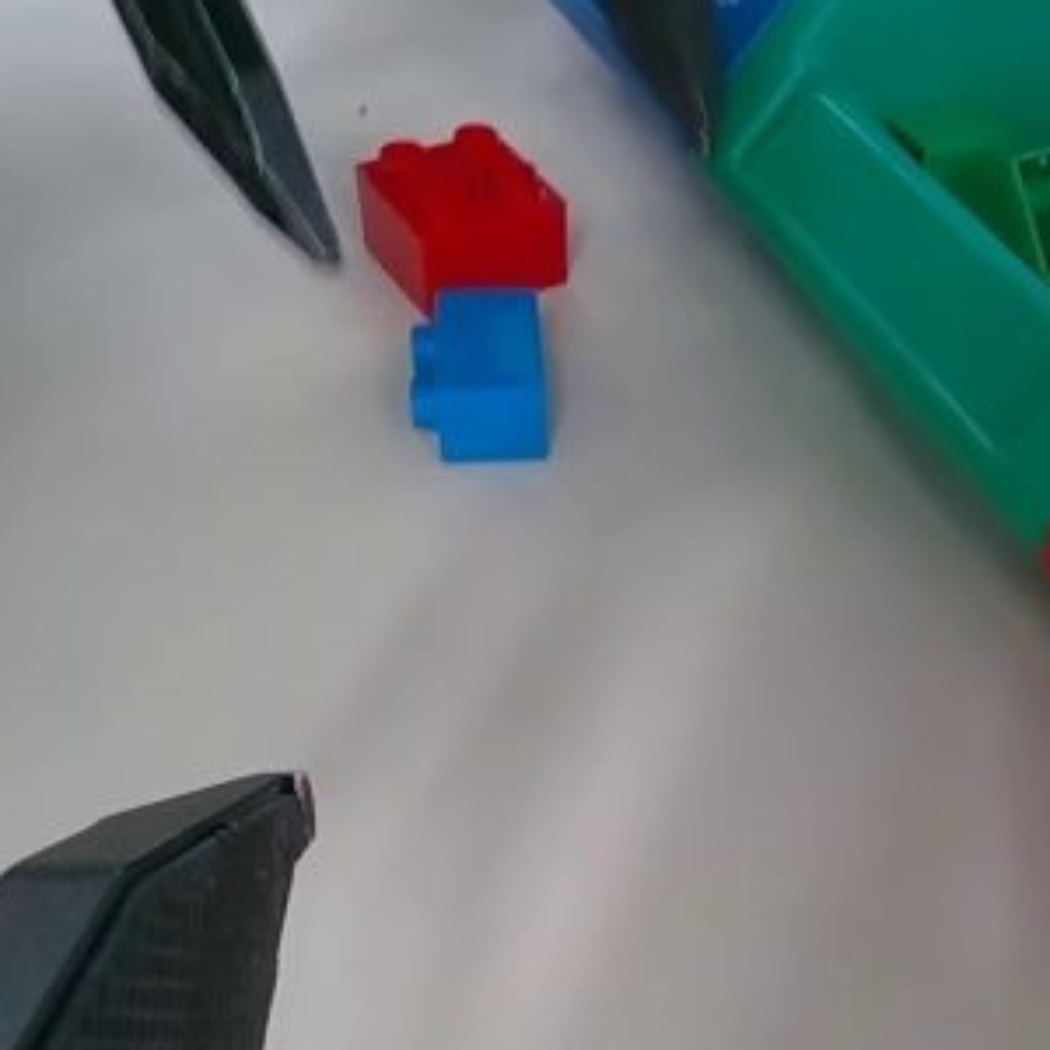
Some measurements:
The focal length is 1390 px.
Query: Is the small blue block at (x=481, y=358) narrow enough for a parallel gripper with a 4.3 cm stroke? Write 1 for yes and 0 for no.
Result: 1
Query: If the red block at (x=456, y=215) marks the destination, how far should the small blue block at (x=481, y=358) travel left/right, up/down and forward/back as the camera sees it? I need it in centimetres.
Result: Left by 0.8 cm; up by 3.2 cm; forward by 1.9 cm
